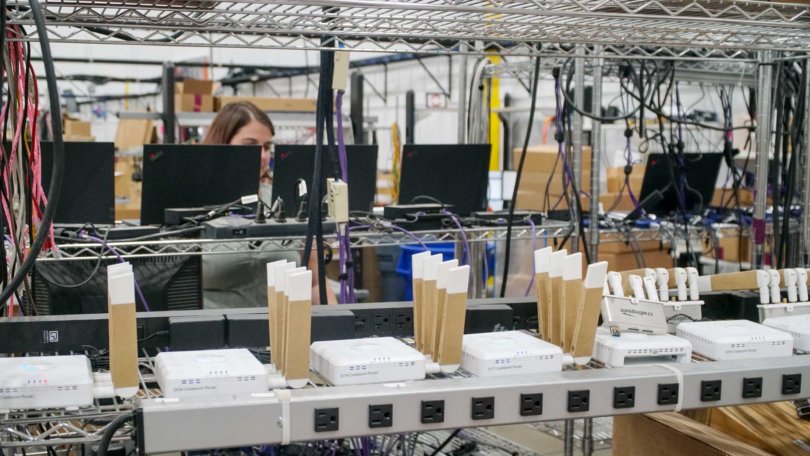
(1) Can you tell if the surface at (x=713, y=370) is closer to the camera than the blue plastic bin?
(A) No
(B) Yes
Solution: (B)
(2) Can you tell if the black cable at pixel (x=518, y=174) is closer to the camera than the surface at (x=446, y=190)?
(A) Yes
(B) No
Solution: (A)
(3) Can you tell if the surface at (x=646, y=385) is closer to the camera than the surface at (x=156, y=208)?
(A) Yes
(B) No
Solution: (A)
